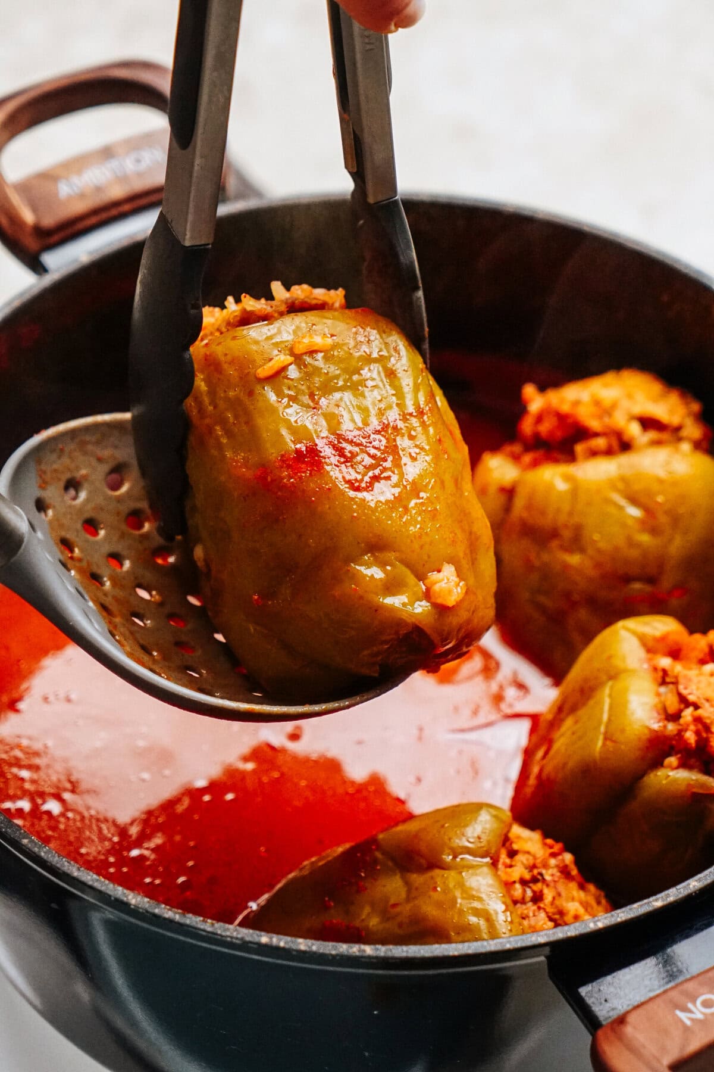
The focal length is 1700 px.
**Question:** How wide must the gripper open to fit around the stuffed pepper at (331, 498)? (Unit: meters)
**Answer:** about 0.075 m

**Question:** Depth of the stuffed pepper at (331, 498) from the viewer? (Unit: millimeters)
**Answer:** about 433 mm

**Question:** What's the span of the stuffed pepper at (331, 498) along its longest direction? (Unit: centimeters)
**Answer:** about 10.5 cm

